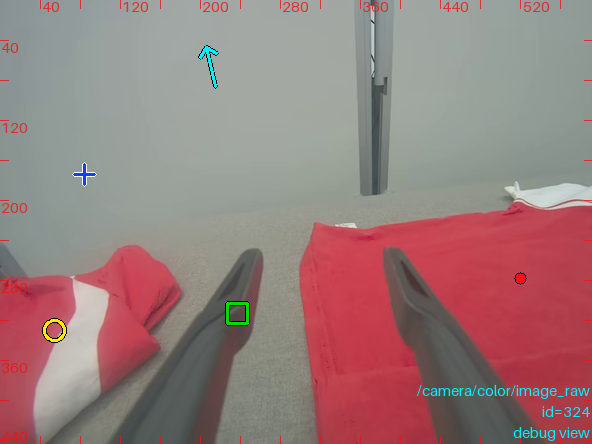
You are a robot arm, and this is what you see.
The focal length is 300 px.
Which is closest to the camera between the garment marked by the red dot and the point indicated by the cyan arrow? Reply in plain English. the garment marked by the red dot
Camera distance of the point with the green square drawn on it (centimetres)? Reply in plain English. Approximately 8.0cm.
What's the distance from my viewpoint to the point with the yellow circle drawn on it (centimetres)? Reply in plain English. 25.4cm, roughly.
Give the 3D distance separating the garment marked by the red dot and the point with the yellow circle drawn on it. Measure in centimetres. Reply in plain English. Straight line: 38.8cm.
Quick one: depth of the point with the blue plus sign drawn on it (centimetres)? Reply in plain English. I'd estimate 72.5cm.
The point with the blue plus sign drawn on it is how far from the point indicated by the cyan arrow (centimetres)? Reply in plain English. About 40.0cm, straight-line.
